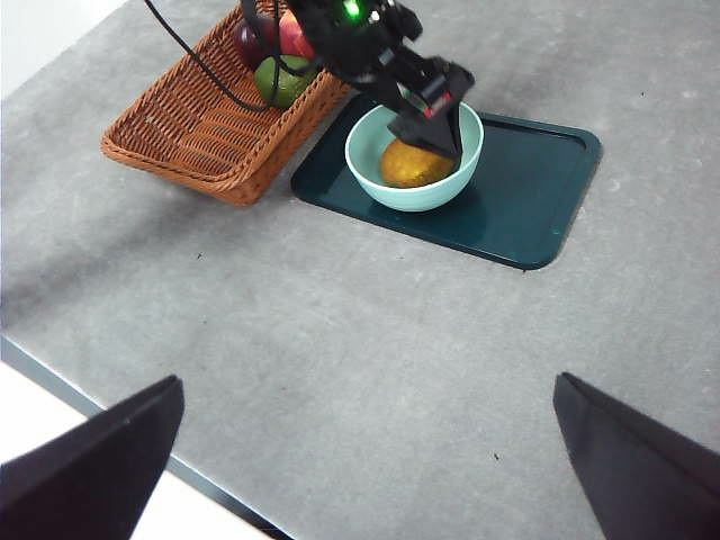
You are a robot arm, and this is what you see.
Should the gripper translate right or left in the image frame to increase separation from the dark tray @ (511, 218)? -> Left
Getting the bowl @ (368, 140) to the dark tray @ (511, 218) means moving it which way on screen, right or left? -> Right
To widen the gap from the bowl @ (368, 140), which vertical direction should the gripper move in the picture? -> Down
